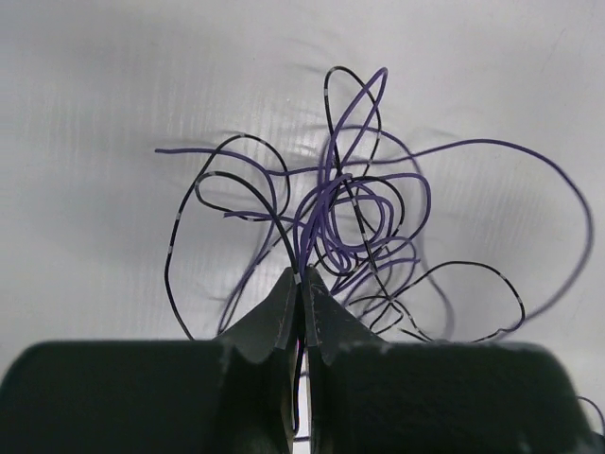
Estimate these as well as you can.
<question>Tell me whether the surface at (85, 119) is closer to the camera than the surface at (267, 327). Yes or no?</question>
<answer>no</answer>
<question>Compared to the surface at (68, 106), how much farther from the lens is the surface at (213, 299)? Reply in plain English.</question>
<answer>My estimate is 3.8 cm.</answer>
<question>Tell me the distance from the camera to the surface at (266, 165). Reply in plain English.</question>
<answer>Roughly 18.0 cm.</answer>
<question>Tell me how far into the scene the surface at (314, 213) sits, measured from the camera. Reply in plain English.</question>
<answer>The surface at (314, 213) sits about 17.6 cm away.</answer>
